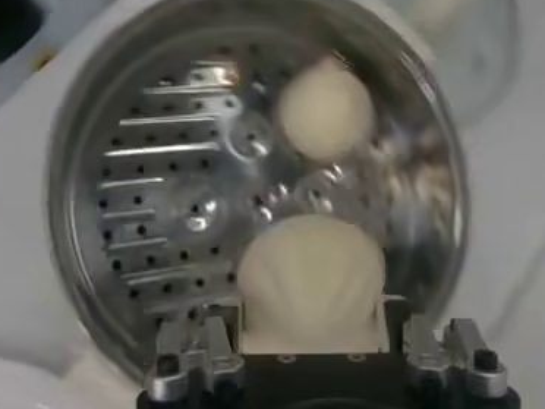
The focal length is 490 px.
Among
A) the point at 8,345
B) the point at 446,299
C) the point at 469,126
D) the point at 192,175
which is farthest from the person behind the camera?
the point at 469,126

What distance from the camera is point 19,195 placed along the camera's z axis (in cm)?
48.4

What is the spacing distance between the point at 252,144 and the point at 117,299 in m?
0.157

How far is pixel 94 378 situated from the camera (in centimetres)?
48.2

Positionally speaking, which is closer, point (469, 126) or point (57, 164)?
point (57, 164)

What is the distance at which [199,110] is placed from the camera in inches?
15.13

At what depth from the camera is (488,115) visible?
611 mm

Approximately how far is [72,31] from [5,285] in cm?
71.3

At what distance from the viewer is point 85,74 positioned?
301 millimetres

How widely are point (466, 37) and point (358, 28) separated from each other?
327 millimetres

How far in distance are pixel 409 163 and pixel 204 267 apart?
18.8 cm

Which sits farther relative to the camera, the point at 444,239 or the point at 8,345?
the point at 8,345

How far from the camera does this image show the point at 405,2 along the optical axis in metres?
0.602

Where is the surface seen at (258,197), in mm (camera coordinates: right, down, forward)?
(-11, -6, 393)

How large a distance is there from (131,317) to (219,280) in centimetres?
6.9

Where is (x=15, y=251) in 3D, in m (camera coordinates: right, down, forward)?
(-0.249, 0.045, 0.478)

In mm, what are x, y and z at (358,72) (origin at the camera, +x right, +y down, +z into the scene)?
(72, -110, 401)

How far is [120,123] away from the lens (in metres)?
0.368

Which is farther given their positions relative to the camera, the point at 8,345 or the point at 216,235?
the point at 8,345

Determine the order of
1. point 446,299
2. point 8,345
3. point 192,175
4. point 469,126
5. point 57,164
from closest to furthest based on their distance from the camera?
point 57,164 → point 446,299 → point 192,175 → point 8,345 → point 469,126

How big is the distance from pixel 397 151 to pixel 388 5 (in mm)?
279

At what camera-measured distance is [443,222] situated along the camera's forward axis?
1.173 feet

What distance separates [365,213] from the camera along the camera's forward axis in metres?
0.412
